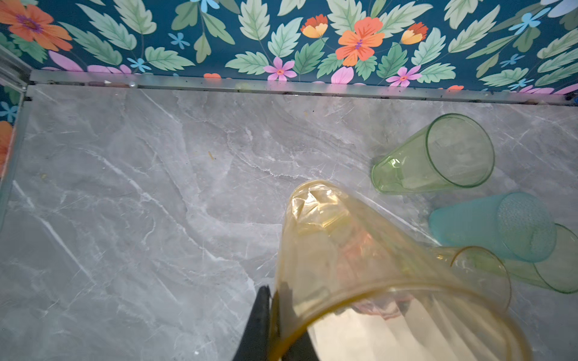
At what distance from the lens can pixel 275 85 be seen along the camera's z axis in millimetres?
403

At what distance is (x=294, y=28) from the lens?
0.306m

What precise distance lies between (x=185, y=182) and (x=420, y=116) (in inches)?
17.82

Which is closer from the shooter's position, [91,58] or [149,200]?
[149,200]

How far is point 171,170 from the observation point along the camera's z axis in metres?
0.341

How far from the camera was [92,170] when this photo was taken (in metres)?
0.332

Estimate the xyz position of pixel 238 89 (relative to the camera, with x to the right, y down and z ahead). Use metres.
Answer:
(-0.076, -0.169, 0.396)

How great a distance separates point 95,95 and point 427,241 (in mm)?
627

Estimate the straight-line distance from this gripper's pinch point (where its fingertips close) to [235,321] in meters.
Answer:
0.265

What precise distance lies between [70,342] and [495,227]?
1.905 feet

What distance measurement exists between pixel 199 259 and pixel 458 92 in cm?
60.3

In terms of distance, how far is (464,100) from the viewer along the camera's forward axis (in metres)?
0.432

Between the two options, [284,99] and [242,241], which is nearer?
[242,241]

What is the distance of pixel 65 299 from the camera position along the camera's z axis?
0.968ft

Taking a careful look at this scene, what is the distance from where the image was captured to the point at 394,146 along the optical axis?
38.0 centimetres

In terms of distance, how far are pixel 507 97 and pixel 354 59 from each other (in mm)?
371

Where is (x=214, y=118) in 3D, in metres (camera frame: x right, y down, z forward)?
(-0.113, -0.106, 0.363)

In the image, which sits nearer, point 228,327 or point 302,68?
point 228,327

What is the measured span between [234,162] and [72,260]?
0.278 m

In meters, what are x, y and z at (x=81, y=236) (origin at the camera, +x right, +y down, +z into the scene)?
(-0.303, 0.078, 0.312)

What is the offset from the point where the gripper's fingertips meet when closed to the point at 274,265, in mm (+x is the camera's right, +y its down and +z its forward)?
(-5, 74, 231)

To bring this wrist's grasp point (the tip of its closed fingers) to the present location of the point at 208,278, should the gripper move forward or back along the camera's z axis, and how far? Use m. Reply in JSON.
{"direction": "forward", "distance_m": 0.220}

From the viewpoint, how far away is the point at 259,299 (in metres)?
0.083

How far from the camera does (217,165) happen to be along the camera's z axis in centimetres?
34.8

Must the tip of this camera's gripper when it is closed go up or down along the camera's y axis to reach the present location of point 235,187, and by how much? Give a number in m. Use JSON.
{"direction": "up", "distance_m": 0.042}
